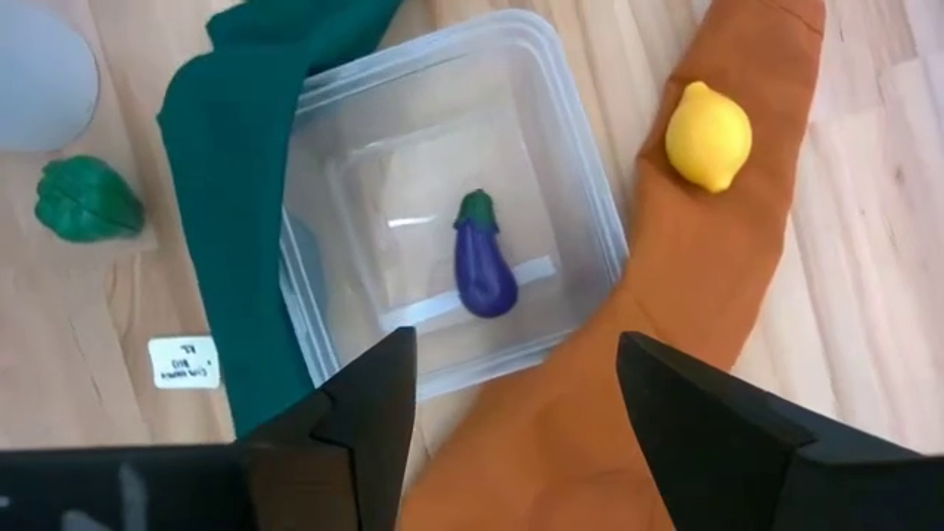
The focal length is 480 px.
Grasp planning: width of the purple eggplant? The estimated width of the purple eggplant is 3 centimetres.
i wonder if the yellow lemon is wider than 3.3 centimetres
Write 1 for yes and 0 for no. 1
Using depth, how far is the orange cloth @ (539, 469) from the yellow lemon @ (710, 124)? The estimated distance from the yellow lemon @ (710, 124) to the orange cloth @ (539, 469) is 22 centimetres.
What's the span of the purple eggplant along its longest direction? End to end, the purple eggplant spans about 7 centimetres.
Looking at this photo, what's the depth of the yellow lemon? The distance from the camera to the yellow lemon is 26 centimetres.
